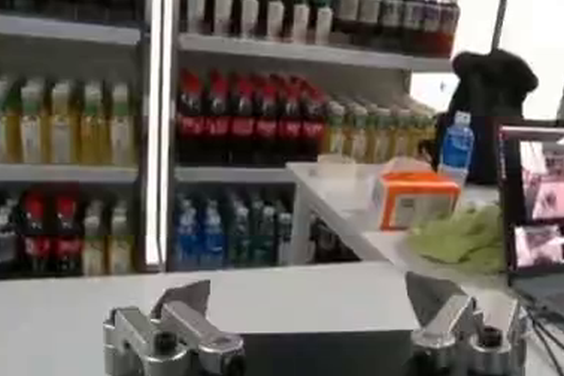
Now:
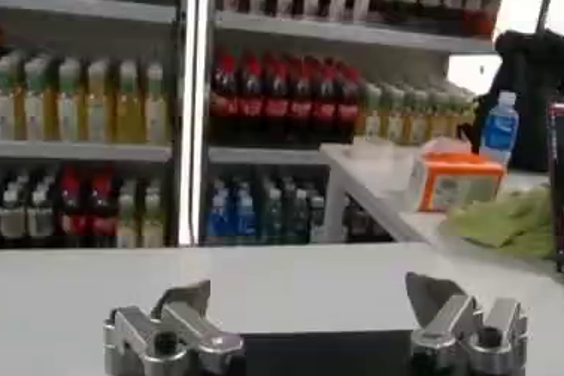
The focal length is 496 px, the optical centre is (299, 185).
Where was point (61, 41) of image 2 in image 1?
[24, 63]
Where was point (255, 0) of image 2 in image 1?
[219, 22]
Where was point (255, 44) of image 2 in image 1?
[221, 64]
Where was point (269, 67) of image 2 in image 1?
[234, 87]
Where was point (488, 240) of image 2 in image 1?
[445, 257]
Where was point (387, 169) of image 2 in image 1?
[350, 187]
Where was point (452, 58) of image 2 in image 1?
[414, 75]
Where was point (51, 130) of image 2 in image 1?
[13, 153]
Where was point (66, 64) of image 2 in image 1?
[28, 87]
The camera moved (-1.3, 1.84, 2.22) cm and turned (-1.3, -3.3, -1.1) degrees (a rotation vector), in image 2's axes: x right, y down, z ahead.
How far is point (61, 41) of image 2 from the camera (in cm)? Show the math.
Same point in image 1: (24, 63)
Lens distortion: small
With the camera's turn undone = (24, 63) rotated by (1.3, 3.3, 1.1) degrees = (61, 50)
Parallax in y = 50 - 41 = 9 px, too small to triangulate
Depth by eye ≈ 150.3 cm
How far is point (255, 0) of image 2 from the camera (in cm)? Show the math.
Same point in image 1: (219, 22)
Lens distortion: small
With the camera's turn undone = (219, 22) rotated by (1.3, 3.3, 1.1) degrees = (251, 9)
Parallax in y = 9 - 0 = 9 px, too small to triangulate
Depth by eye ≈ 131.3 cm
